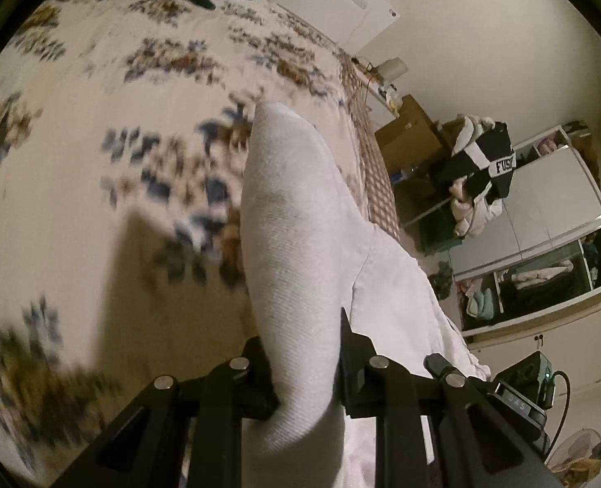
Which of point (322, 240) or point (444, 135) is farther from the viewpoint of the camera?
point (444, 135)

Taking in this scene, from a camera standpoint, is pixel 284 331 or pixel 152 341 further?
pixel 152 341

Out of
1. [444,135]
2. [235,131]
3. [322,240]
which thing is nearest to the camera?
[322,240]

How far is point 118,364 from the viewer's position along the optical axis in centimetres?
18.4

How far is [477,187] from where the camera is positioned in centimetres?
132.5

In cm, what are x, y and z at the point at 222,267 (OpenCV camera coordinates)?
(-9.4, 2.9, 29.5)

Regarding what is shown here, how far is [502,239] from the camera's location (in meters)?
1.864

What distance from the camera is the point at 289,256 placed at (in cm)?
10.1

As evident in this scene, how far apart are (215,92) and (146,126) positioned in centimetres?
16.7

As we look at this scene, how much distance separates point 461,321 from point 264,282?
2649mm

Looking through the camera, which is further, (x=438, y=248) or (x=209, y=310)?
(x=438, y=248)

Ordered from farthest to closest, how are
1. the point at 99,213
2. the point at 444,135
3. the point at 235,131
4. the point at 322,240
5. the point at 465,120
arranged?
the point at 444,135, the point at 465,120, the point at 235,131, the point at 99,213, the point at 322,240

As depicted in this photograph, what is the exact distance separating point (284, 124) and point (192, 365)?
0.820 feet

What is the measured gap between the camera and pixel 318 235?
108mm

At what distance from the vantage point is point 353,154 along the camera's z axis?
1.997ft

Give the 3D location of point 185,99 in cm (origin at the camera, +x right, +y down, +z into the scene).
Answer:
(-18.8, -23.7, 33.2)

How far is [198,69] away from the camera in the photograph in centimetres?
37.2

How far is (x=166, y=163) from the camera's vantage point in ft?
0.923

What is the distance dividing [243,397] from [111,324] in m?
0.217

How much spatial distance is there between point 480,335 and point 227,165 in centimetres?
299.5

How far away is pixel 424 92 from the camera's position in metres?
1.541

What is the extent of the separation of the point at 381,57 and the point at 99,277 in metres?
1.905

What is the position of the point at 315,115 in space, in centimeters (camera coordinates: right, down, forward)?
(3.7, -32.3, 57.4)
